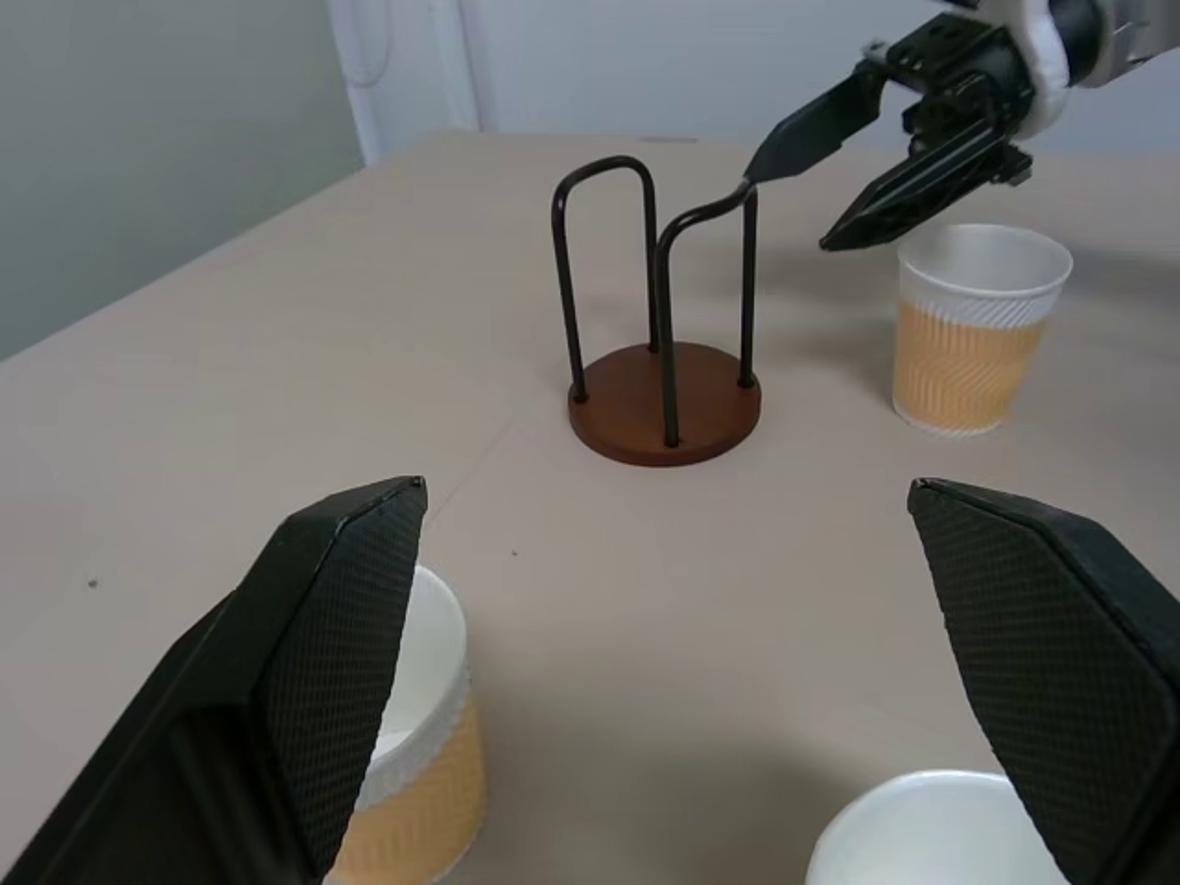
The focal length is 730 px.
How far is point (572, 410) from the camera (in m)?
0.39
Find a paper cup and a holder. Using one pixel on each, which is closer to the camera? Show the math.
Paper cup: at (955, 312), depth ~ 30.9 cm
Holder: at (666, 401), depth ~ 35.3 cm
Depths: 30.9 < 35.3
Answer: paper cup
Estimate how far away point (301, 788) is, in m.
0.07
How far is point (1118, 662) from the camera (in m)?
0.06
